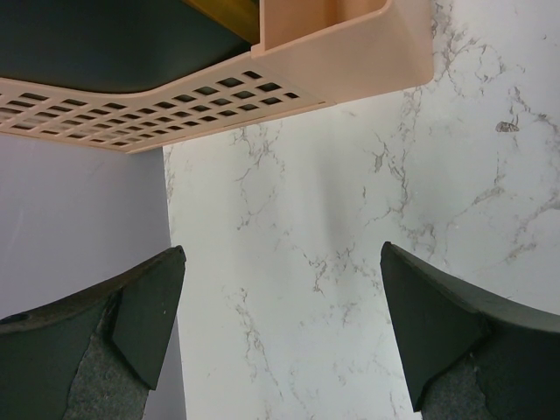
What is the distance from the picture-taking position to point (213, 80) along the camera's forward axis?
20.0 centimetres

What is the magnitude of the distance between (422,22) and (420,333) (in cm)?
16.1

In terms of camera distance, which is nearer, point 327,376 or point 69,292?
point 327,376

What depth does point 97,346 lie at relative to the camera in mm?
80

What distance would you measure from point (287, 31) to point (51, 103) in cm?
16.5

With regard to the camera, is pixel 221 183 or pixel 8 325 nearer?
pixel 8 325

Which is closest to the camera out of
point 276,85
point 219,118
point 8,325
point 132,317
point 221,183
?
point 8,325

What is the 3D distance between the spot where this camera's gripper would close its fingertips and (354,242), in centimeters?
9.8

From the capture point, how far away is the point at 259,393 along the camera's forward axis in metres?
0.28

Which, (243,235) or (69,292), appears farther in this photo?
(69,292)

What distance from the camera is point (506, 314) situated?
0.07 metres

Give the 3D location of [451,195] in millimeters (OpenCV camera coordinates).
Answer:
(98, -9, 200)

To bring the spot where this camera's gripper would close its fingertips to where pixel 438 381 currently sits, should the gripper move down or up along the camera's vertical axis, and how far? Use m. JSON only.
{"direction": "down", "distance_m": 0.028}

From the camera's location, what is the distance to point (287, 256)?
26.4 cm

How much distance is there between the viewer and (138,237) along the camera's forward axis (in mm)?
377

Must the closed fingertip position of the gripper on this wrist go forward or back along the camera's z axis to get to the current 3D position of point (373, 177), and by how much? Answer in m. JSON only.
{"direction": "forward", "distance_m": 0.078}

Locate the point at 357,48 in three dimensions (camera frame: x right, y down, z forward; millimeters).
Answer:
(34, -77, 161)

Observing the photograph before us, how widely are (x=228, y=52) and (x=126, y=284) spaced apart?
0.13 m

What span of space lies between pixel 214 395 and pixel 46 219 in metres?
0.22

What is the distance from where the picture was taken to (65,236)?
1.047ft

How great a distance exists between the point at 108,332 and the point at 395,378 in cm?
19.1

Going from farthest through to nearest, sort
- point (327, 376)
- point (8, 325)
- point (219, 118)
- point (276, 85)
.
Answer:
1. point (219, 118)
2. point (327, 376)
3. point (276, 85)
4. point (8, 325)

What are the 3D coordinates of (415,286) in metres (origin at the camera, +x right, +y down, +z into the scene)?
(0.042, 0.024, 0.110)

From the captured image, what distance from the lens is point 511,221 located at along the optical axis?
0.602 ft

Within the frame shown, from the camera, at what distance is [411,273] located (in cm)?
11.3

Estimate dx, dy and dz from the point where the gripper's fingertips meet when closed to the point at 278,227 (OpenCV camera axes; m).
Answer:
(-0.003, -0.006, 0.120)
